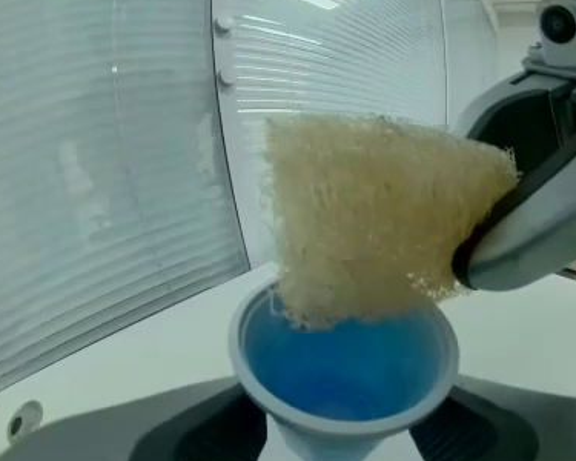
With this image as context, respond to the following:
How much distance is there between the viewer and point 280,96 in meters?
0.41

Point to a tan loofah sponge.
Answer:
(374, 217)

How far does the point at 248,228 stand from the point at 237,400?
1.167ft

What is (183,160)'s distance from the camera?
35.5 centimetres

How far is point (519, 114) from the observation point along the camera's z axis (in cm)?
7.0

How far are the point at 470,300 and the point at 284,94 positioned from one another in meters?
0.47

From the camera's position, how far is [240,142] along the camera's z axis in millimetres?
382

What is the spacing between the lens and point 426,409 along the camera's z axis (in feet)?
0.16

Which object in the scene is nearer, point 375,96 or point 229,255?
point 229,255

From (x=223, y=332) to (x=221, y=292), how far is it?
0.293 feet

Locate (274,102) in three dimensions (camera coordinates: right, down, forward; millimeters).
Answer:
(-31, -238, 410)

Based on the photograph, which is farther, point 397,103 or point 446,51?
point 446,51

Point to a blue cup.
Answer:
[343,380]

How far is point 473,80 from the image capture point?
2.947 feet

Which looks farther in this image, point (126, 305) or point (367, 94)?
point (367, 94)

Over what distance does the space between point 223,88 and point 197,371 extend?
386mm

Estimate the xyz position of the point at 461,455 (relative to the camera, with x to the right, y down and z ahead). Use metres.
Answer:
(0.056, 0.077, 0.043)

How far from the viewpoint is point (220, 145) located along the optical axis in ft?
1.25

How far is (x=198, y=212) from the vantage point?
0.39 meters
